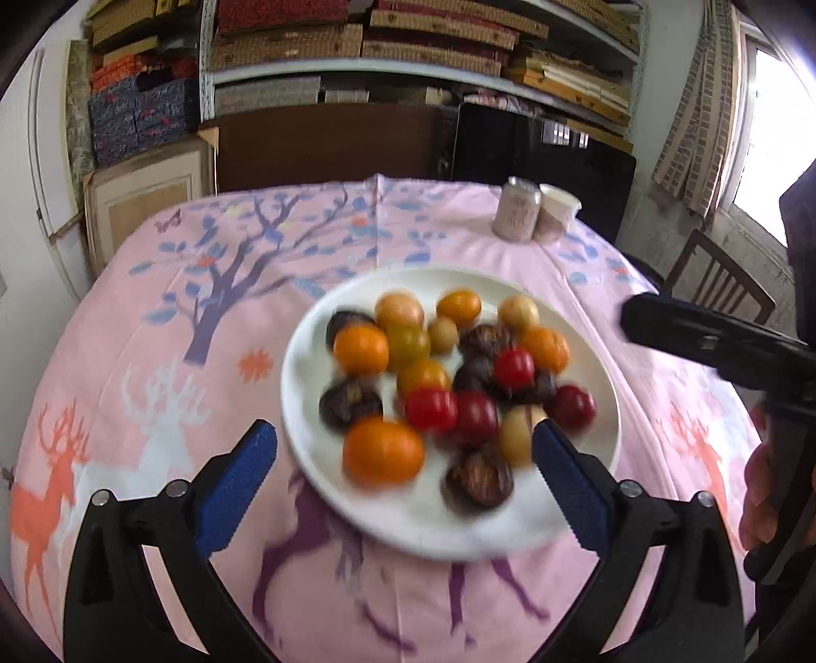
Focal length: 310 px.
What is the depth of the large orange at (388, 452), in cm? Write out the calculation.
Real size ≈ 4.4 cm
Endpoints: (342, 452), (424, 452)
Size in pixels = 424 − 342 = 82 px
Distance = focal length × real size / size in pixels = 310 × 4.4 / 82 = 16.6 cm
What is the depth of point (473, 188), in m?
0.595
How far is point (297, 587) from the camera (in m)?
0.129
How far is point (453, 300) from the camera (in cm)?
26.3
